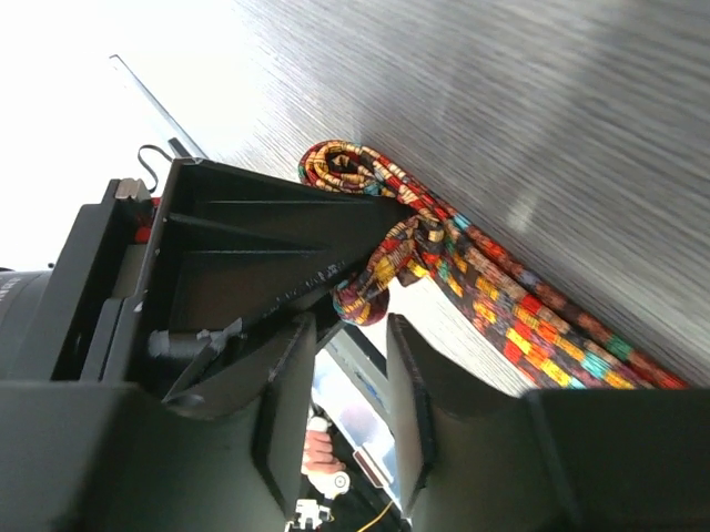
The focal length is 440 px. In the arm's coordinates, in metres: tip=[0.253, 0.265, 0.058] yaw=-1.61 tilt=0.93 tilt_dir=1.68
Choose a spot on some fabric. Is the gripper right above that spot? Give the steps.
Fabric: pixel (556, 343)
Where the gripper would land: (419, 270)
Error right in the image ≈ 0.050 m
Error up in the image ≈ 0.023 m, ignoring height (the point only appears below the landing spot because of the viewpoint)
Image right, in the arm's axes = (cos(yaw), sin(yaw)) = (cos(-1.61), sin(-1.61)) = (-0.039, -0.999)
Image up, in the arm's axes = (-sin(yaw), cos(yaw)) = (0.999, -0.039)
Move = error right × image right + error up × image up = 0.050 × (-0.039, -0.999) + 0.023 × (0.999, -0.039) = (0.021, -0.051) m
New position = tip + move = (0.253, 0.265) + (0.021, -0.051) = (0.274, 0.214) m
Distance to move = √(0.021² + (-0.051)²) = 0.055 m
Lined up (within 0.02 m)? 0.055 ≥ 0.02, so no
